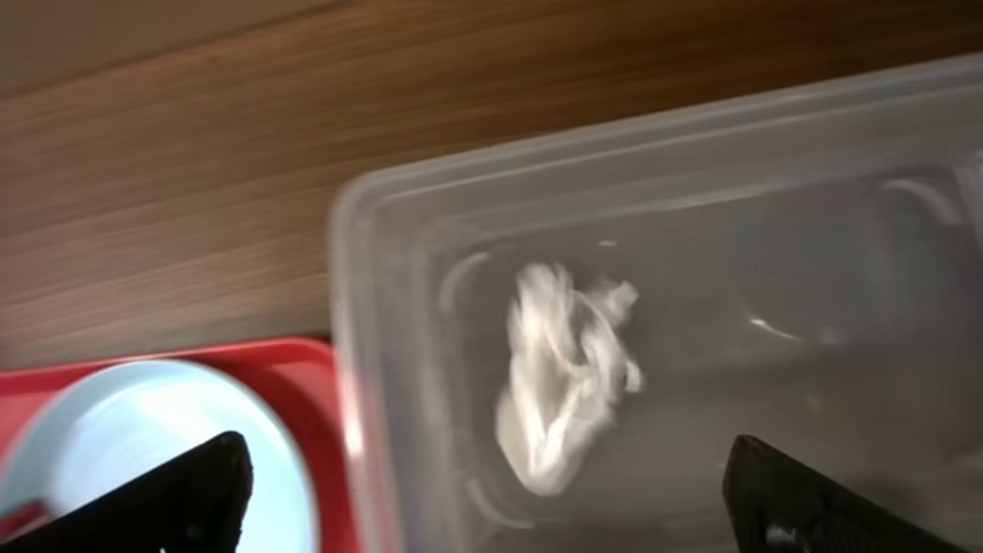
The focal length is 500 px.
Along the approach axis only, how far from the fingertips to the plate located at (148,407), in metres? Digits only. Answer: 0.148
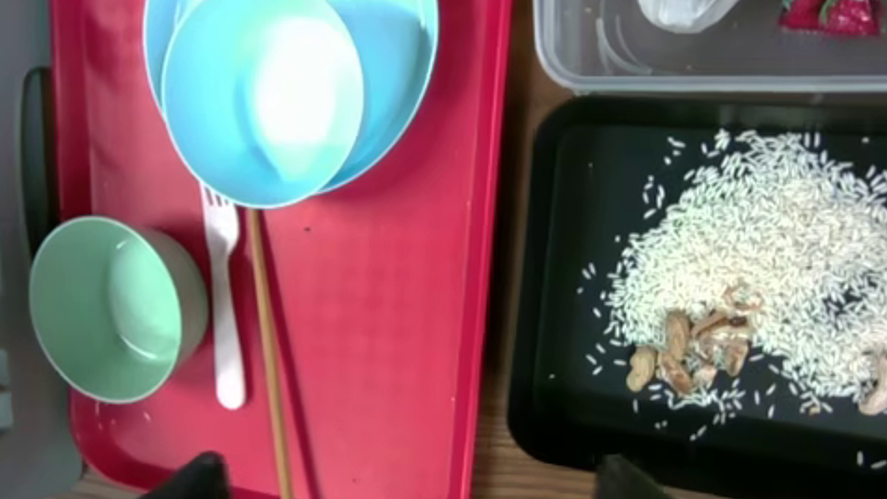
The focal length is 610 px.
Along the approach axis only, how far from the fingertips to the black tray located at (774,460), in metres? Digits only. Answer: 0.173
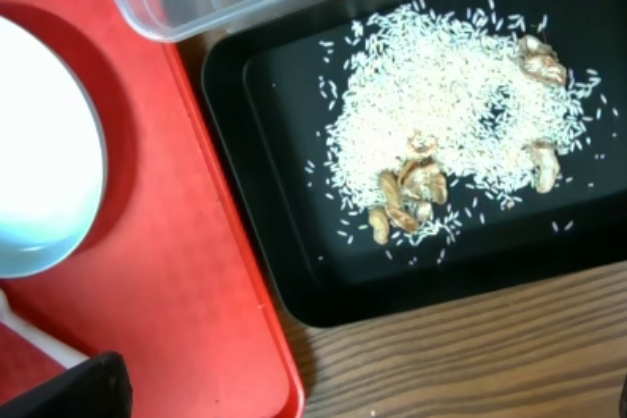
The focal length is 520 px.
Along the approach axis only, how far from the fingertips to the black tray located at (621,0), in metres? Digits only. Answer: 0.241
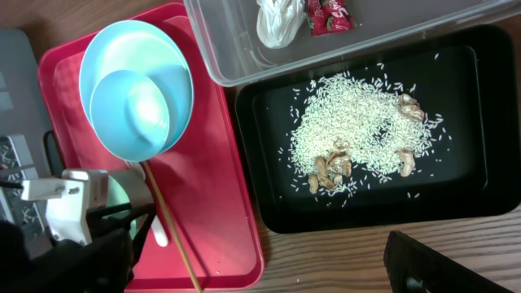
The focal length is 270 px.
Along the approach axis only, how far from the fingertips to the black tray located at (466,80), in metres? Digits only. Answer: 0.212
